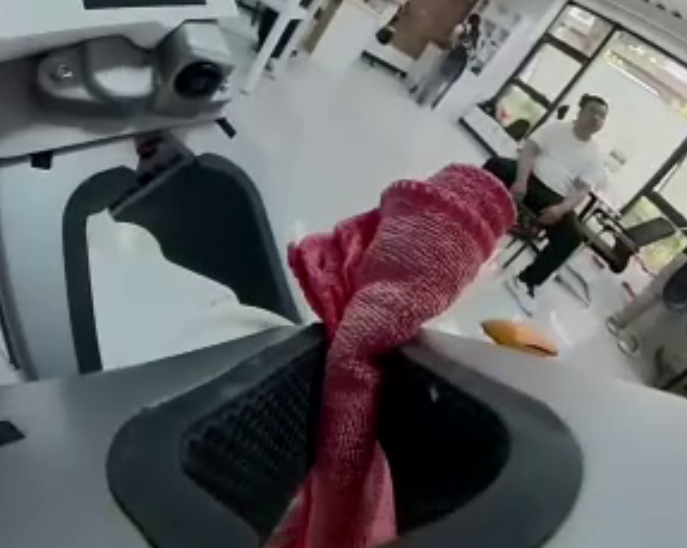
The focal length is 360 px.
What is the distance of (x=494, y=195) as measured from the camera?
103 mm

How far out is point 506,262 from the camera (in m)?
2.54

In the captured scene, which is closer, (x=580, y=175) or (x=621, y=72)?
(x=580, y=175)

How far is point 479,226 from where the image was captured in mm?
100

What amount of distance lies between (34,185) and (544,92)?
18.511 ft

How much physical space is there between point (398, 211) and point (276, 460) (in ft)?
0.25

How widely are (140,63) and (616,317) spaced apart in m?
3.69

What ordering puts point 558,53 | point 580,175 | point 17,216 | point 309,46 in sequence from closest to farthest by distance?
point 17,216 → point 580,175 → point 309,46 → point 558,53

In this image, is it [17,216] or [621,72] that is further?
[621,72]

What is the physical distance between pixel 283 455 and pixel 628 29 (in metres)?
5.50

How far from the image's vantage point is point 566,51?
383.7 centimetres

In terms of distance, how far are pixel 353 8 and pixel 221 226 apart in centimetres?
372.9

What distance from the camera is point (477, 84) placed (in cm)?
455.6

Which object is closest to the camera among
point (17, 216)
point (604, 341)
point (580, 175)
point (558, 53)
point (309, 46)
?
point (17, 216)

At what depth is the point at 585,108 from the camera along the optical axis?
6.261 feet

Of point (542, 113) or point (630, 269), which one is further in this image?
point (542, 113)

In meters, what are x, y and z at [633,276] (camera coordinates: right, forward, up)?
(2.905, 3.190, -0.215)

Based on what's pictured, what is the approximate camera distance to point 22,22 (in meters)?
0.05

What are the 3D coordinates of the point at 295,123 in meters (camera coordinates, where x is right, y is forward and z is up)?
(-0.330, 2.260, 0.991)

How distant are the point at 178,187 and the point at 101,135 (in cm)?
4.2

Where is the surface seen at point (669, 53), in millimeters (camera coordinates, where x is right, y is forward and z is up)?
(3909, 2801, 2244)

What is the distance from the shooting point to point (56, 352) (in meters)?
0.08

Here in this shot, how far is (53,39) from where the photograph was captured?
0.06m
